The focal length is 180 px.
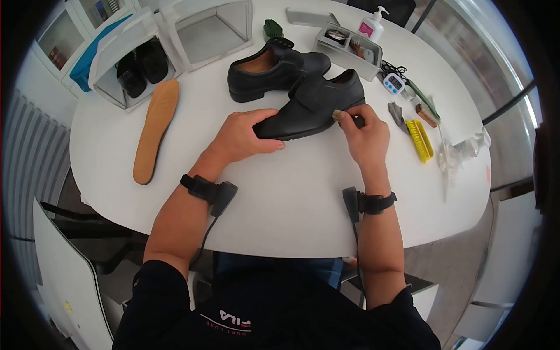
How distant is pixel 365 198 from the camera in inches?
12.01

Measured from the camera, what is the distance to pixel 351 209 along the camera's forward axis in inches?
12.86

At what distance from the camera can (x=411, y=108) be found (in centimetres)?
43.8

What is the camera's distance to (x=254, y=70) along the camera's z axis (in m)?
0.392

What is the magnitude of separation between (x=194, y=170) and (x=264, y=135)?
0.471 ft

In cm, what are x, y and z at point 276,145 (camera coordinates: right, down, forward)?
(0.3, -4.3, 32.2)

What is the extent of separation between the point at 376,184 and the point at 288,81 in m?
0.303

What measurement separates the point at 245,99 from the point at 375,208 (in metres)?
0.366

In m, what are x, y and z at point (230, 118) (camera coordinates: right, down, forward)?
(-0.082, -0.094, 0.318)

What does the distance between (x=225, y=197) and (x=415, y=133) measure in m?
0.525

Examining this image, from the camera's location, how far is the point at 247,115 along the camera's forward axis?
0.312 m

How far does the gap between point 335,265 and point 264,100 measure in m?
0.482

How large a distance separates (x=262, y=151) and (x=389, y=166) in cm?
32.0

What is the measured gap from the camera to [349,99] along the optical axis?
1.099 ft

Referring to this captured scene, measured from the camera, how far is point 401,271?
0.247 meters

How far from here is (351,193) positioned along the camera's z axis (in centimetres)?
32.0

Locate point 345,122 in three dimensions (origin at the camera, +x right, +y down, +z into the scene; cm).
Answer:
(12.6, -8.2, 29.2)

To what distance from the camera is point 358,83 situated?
13.71 inches
